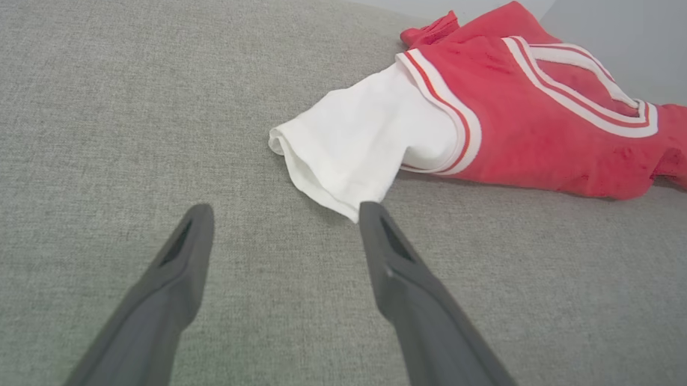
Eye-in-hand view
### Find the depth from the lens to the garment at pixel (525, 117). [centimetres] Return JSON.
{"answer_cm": 23.7}

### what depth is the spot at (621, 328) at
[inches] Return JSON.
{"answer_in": 9.4}

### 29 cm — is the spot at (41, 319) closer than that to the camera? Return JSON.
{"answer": true}

